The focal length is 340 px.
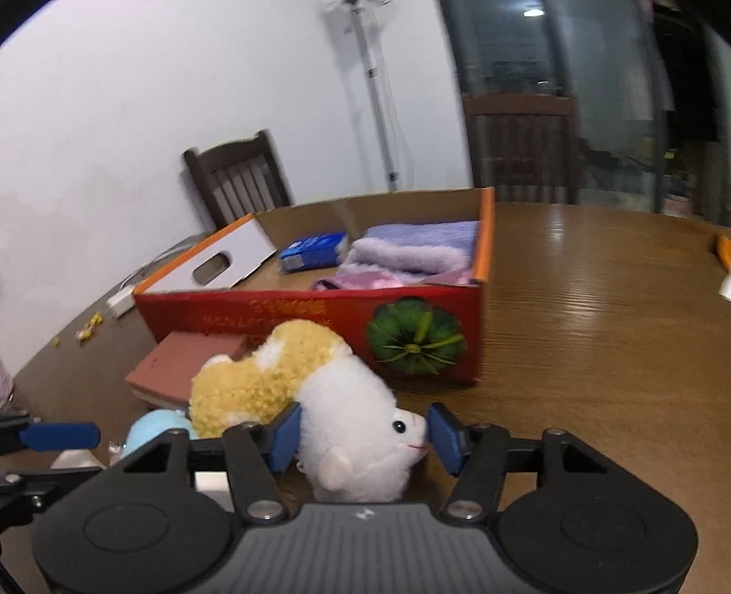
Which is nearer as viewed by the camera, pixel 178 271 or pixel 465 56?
pixel 178 271

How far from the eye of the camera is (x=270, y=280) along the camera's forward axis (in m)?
0.402

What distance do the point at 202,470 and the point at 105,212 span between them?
81.3 cm

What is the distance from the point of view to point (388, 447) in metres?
0.121

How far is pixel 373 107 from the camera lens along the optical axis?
5.155 feet

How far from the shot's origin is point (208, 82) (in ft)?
2.512

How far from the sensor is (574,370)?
0.191 metres

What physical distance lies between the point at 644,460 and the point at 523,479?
0.074 m

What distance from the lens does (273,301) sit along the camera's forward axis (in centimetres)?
21.4

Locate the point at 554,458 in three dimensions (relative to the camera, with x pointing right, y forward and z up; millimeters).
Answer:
(48, 73, -33)

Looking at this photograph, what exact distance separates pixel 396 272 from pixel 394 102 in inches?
67.50

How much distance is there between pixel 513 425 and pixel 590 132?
2.033 metres

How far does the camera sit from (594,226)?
1.208 ft

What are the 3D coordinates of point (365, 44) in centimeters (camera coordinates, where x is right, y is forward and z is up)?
(-0.8, 124.3, 141.9)

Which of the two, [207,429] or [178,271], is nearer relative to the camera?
[207,429]

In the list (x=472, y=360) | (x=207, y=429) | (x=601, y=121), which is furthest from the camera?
(x=601, y=121)

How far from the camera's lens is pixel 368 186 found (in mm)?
1882

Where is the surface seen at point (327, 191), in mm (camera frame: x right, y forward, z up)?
(-189, 1507, 658)

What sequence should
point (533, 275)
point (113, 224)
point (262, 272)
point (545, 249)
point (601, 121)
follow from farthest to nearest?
point (601, 121) → point (113, 224) → point (262, 272) → point (545, 249) → point (533, 275)

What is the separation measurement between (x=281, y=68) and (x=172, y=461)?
1529mm

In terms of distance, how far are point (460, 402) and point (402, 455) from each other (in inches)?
3.31

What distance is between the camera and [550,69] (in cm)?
120.6

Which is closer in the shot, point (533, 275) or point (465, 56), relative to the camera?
point (533, 275)
